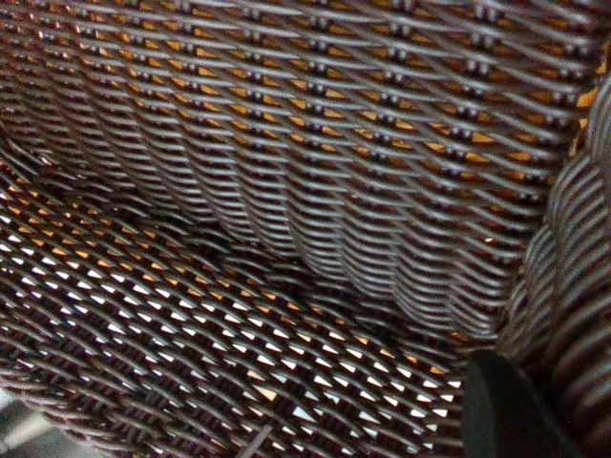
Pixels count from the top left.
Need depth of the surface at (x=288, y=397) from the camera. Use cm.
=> It's about 23.0 cm away.
